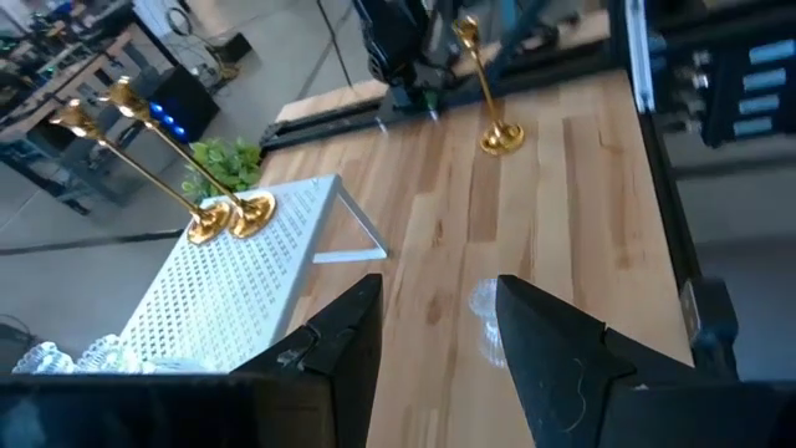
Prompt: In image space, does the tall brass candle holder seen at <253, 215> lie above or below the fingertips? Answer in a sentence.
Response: In the image, the tall brass candle holder seen at <253, 215> is above the fingertips.

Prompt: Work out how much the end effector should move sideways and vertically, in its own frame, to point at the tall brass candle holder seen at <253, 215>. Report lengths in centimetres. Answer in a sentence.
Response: Move 18.8 centimeters left and 9.5 centimeters down.

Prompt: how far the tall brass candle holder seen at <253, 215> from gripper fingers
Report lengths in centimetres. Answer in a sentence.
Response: Distance is 41.7 centimeters.

